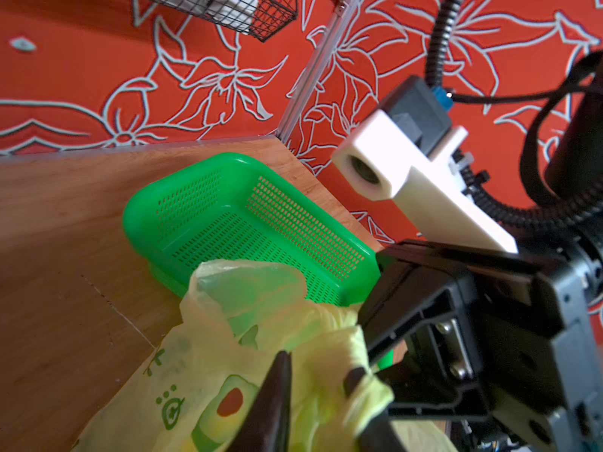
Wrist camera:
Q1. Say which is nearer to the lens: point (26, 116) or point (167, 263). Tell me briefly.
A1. The nearer to the camera, of point (26, 116) and point (167, 263), is point (167, 263).

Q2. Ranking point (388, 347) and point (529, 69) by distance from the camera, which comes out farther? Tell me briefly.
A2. Of point (388, 347) and point (529, 69), the one farther from the camera is point (529, 69).

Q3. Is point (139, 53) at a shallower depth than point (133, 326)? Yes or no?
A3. No

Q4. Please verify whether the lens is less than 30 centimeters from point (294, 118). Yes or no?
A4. No

